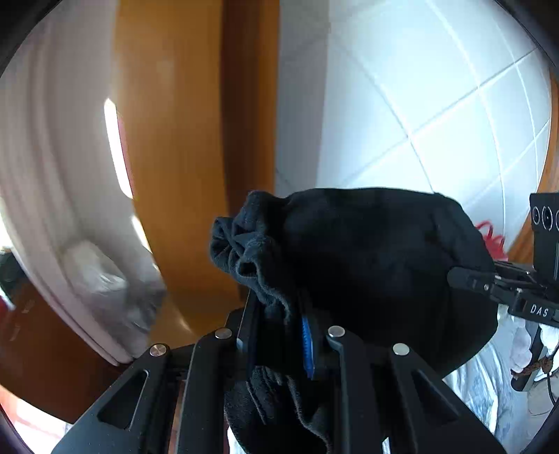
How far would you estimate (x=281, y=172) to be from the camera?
0.727m

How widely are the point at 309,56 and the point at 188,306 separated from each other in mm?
999

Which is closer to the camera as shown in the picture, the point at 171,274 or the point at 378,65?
the point at 378,65

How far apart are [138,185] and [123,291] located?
2.128ft

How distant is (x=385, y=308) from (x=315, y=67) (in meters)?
0.688

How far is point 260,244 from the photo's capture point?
10.2 centimetres

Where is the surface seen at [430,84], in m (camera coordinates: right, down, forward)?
(0.552, -0.541, 0.471)

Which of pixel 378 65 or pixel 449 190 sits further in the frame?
pixel 449 190

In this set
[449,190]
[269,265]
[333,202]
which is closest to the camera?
[269,265]

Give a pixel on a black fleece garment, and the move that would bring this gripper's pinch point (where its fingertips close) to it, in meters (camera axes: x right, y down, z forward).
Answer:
(377, 258), offset (0.067, -0.020, 0.001)

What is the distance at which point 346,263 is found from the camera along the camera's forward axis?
126 millimetres

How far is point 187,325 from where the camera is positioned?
0.730m

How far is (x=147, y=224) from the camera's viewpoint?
1.882 feet

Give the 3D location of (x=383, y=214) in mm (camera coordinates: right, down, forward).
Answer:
(76, -15, 140)

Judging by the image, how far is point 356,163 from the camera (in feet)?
2.313

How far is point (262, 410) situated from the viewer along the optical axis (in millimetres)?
70

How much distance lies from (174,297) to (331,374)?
910 mm

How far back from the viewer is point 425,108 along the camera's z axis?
534mm
